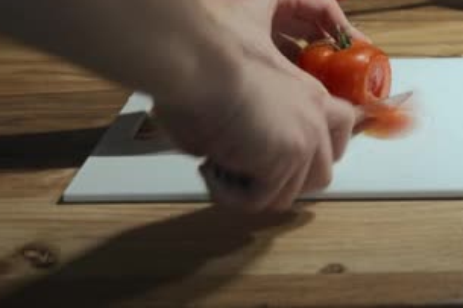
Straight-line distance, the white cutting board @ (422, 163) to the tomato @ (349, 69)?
Just about 12.0 cm.

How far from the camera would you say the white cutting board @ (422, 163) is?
About 81.9 cm from the camera.

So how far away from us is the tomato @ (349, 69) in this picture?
Depth: 91.2 cm.

